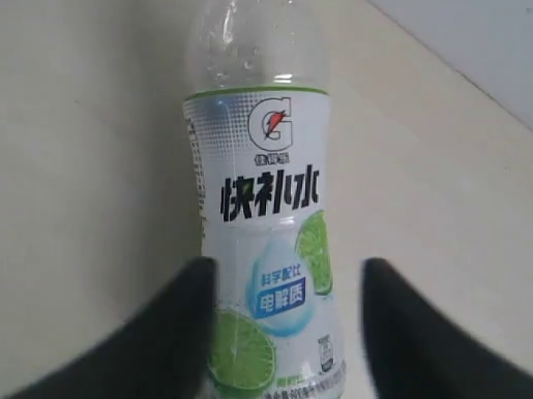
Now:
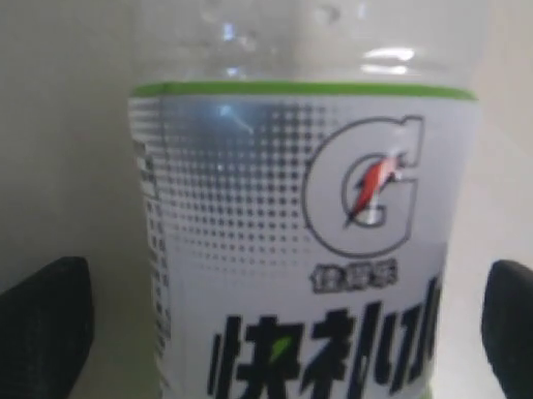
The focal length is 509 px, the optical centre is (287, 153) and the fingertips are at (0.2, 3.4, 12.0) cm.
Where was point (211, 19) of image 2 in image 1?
[211, 69]
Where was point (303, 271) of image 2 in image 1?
[251, 157]
